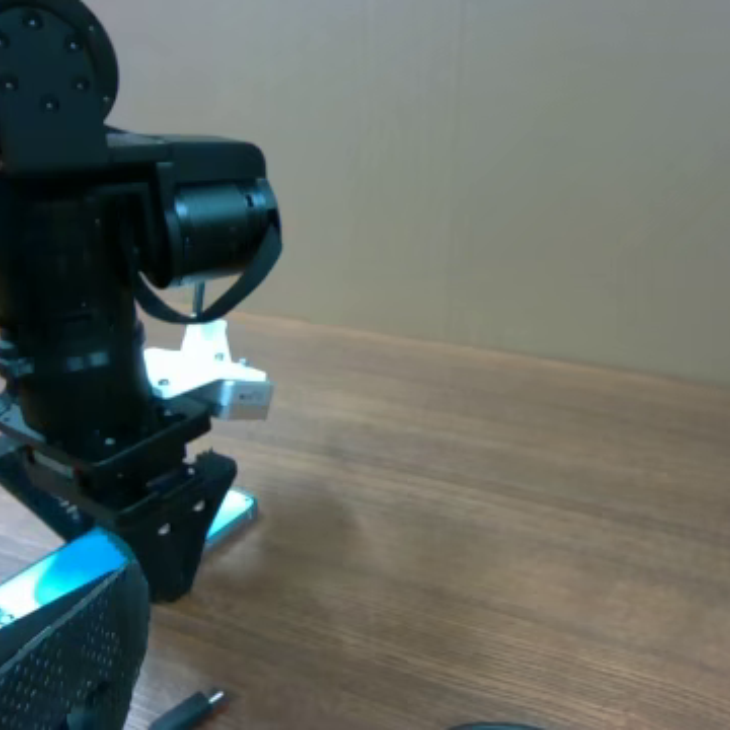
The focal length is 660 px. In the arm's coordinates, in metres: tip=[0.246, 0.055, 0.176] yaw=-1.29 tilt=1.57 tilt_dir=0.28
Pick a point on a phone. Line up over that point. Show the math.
Phone: pixel (88, 558)
Spot straight below the gripper: below the image
Gap right in the image ≈ -0.196 m
Gap up in the image ≈ 0.204 m
Image right, in the arm's axes = (cos(yaw), sin(yaw)) = (cos(-1.29), sin(-1.29)) = (0.277, -0.961)
Image up, in the arm's axes = (-sin(yaw), cos(yaw)) = (0.961, 0.277)
Move = gap right · image right + gap up · image up = -0.196 · (0.277, -0.961) + 0.204 · (0.961, 0.277) = (0.142, 0.245) m
New position = tip + move = (0.246, 0.055) + (0.142, 0.245) = (0.388, 0.300) m
Distance to move = √(0.142² + 0.245²) = 0.283 m
Lined up before moving (within 0.02 m)? 0.283 ≥ 0.02, so no
